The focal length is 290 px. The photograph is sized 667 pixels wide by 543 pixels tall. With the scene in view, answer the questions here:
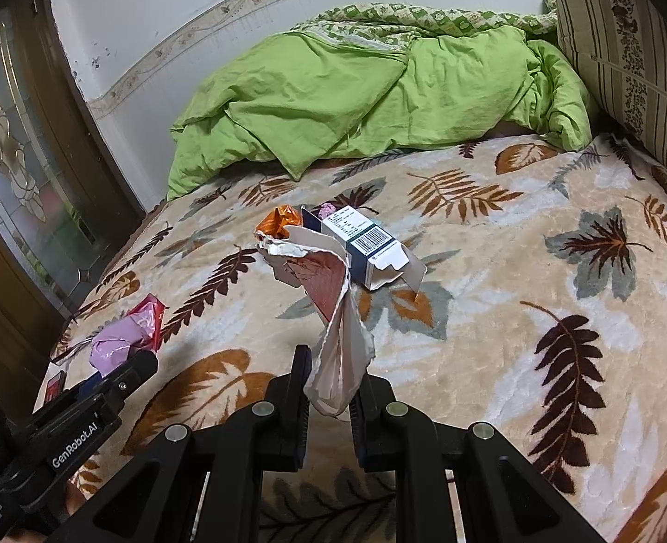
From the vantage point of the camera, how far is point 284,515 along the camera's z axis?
0.127 metres

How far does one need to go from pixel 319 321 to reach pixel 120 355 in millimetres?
172

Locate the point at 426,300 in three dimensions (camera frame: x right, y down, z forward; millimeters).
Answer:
(81, 24, 238)

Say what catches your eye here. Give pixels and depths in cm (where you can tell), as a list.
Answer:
- torn red-and-white packet [330,311]
- carton [362,246]: 25.0 cm
- glass-panelled wooden door [19,176]

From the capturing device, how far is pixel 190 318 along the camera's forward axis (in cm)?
30.9

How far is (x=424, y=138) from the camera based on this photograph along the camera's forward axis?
1.581ft

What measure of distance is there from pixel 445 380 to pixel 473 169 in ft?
1.132

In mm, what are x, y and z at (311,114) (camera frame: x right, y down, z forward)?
(-39, -297, 479)

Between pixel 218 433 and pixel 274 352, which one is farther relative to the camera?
pixel 274 352

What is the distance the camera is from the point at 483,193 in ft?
1.079

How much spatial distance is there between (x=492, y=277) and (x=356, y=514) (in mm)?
216

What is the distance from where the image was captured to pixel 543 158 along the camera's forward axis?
363mm

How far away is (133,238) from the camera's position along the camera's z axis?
646 millimetres

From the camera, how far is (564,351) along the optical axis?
15.0 cm

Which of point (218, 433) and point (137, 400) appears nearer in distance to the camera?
point (218, 433)

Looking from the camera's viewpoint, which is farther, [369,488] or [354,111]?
[354,111]

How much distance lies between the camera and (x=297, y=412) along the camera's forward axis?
7.7cm

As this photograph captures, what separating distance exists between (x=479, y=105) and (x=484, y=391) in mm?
504
